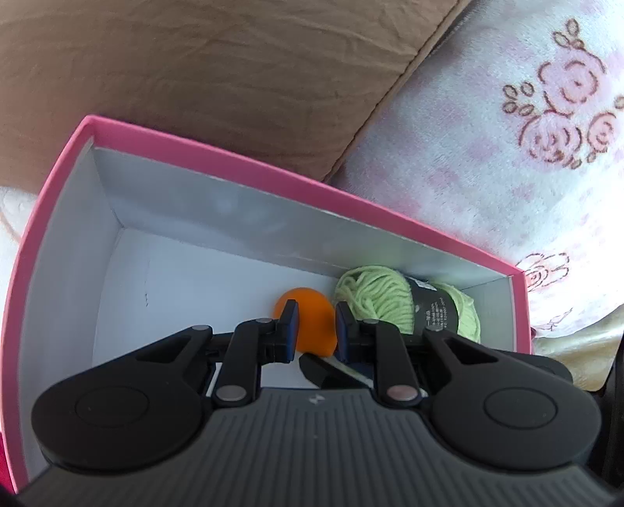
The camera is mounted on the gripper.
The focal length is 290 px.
Does the box floor seen at (175, 280) lie farther from the camera than the pink box seen at (231, 158)? Reply YES or NO. YES.
Estimate how far from the lens the orange ball seen at (312, 325) is. Use inches. Approx. 5.8 inches.
The brown pillow seen at (195, 70) to the green yarn skein seen at (374, 296), how far? Use inches. Approx. 5.9 inches.
How far is the green yarn skein seen at (374, 296) beyond the spot at pixel (286, 207) as seen from the camera? Use inches. Approx. 1.9 inches.
Need depth of the brown pillow seen at (195, 70) from the camera. Use inches. Approx. 3.0 inches.
